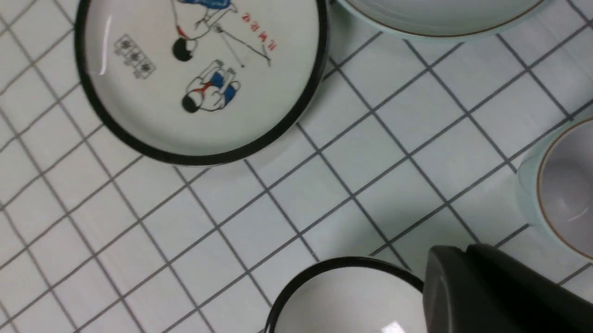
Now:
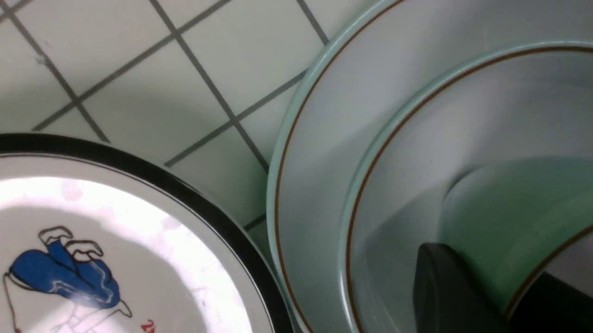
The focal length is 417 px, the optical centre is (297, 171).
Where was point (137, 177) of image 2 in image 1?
out of view
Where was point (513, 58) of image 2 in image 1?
out of view
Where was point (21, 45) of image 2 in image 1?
out of view
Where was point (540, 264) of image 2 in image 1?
on the gripper
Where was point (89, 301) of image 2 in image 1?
[214, 5]
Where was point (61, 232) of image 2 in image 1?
out of view
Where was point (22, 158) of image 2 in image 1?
out of view
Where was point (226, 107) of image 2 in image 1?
out of view
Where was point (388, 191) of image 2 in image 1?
out of view
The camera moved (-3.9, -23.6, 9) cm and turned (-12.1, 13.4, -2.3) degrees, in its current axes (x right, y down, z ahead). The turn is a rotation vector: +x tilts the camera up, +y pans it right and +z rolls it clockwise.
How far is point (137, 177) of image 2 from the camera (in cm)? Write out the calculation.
Same point in image 1: out of view, so can't triangulate
Estimated depth ≈ 14.1 cm
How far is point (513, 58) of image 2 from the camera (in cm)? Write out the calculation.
Same point in image 1: out of view, so can't triangulate
Estimated depth ≈ 17.8 cm
